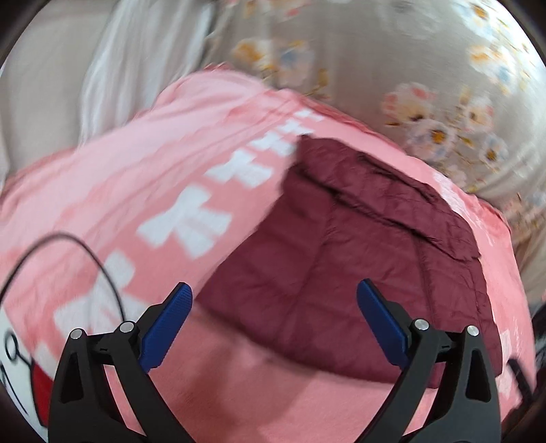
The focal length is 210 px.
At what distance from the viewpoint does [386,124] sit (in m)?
0.612

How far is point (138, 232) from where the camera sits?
216 mm

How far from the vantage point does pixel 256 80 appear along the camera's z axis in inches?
24.90

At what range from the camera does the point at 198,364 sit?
0.140m

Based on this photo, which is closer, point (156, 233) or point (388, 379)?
point (388, 379)

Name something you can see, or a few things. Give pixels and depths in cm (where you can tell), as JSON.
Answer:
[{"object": "pink blanket", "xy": [137, 177], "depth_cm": 28.0}, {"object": "puffer jacket", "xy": [358, 259], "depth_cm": 24.4}, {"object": "thin black cable", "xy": [99, 262]}]

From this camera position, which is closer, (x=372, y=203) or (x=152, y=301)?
(x=152, y=301)

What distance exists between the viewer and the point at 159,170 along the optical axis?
0.304m

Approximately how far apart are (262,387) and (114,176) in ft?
1.177

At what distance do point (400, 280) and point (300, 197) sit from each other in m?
0.189

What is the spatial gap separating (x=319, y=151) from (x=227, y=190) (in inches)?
10.00

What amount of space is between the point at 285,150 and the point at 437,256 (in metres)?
0.386

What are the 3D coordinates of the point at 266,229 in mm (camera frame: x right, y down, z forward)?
(-8, 10, 255)

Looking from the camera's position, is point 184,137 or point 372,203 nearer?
point 372,203

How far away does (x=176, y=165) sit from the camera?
0.324m

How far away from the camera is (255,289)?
0.186 meters

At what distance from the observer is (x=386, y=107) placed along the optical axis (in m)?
0.556

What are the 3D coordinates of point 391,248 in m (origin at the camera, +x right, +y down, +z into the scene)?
(0.175, 0.041, 0.272)
